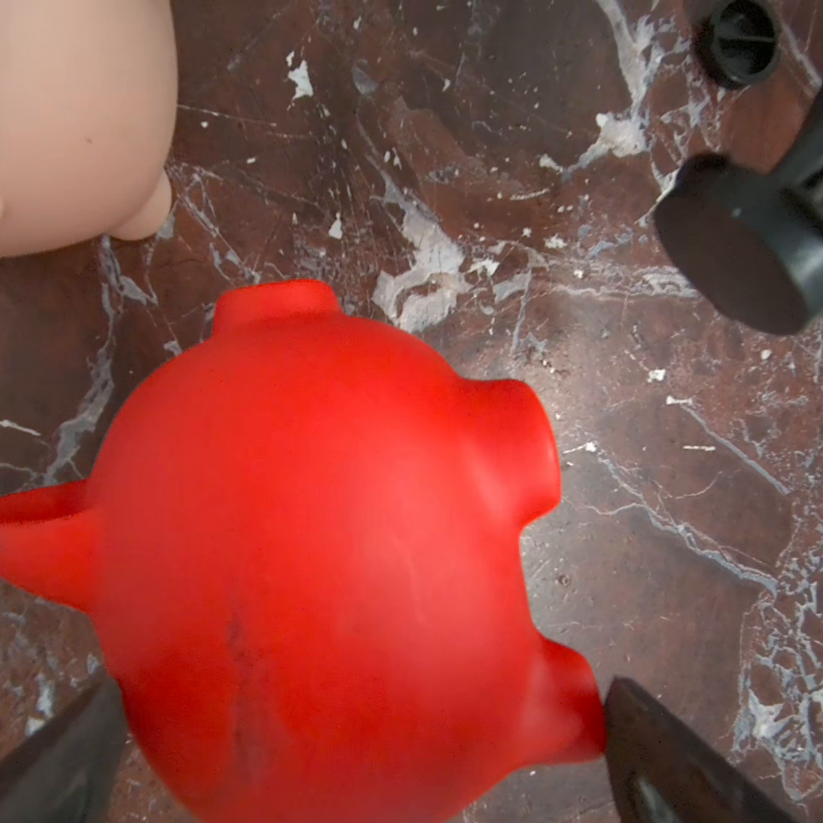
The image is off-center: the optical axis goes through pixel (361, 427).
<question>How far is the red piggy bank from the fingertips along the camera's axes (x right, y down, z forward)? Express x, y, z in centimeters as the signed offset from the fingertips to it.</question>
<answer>(-1.3, -3.3, -1.7)</answer>
